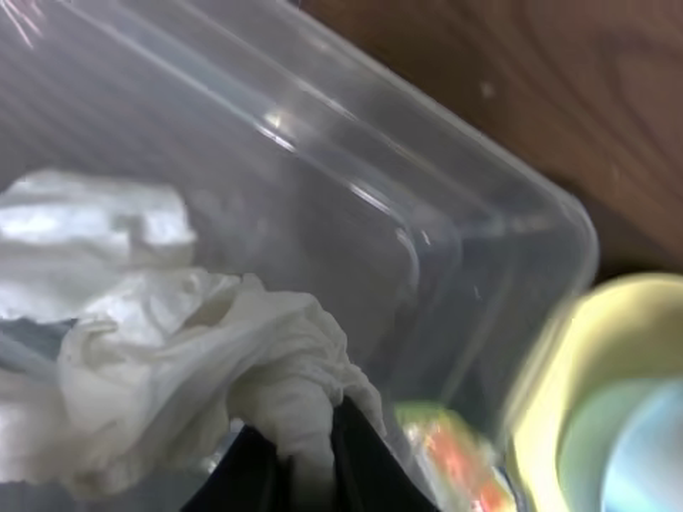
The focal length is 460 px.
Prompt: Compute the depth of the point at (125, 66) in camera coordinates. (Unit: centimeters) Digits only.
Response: 22.8

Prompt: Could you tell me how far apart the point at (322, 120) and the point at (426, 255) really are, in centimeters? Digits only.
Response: 9.1

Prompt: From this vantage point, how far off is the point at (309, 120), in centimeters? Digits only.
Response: 24.2

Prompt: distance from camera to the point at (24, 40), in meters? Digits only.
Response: 0.218

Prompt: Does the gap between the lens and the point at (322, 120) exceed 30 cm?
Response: No.

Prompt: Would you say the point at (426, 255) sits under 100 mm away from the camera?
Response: No.

